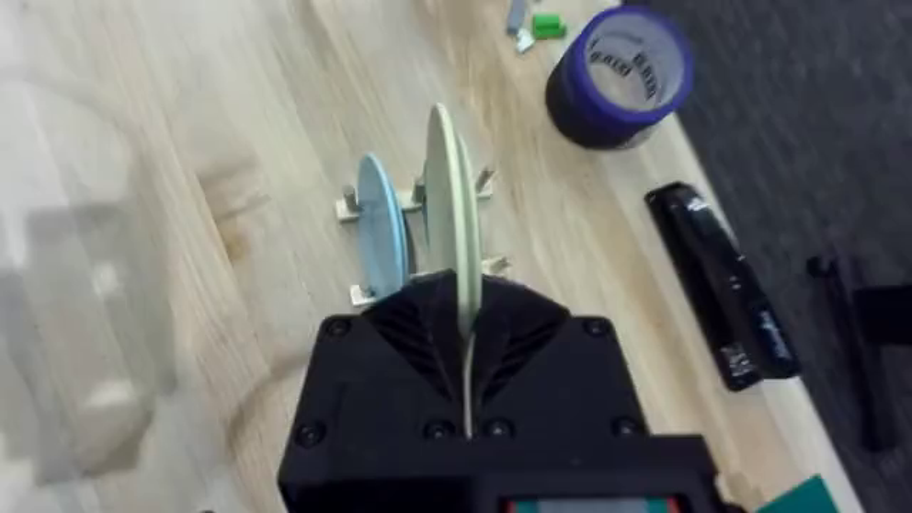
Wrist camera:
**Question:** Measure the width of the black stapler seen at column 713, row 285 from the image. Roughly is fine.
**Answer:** 6 centimeters

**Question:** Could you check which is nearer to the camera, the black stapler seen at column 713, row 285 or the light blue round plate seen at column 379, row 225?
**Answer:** The light blue round plate

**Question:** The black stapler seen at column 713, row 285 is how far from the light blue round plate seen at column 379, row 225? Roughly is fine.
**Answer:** 28 centimeters

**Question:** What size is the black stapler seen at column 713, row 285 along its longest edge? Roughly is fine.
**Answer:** 17 centimeters

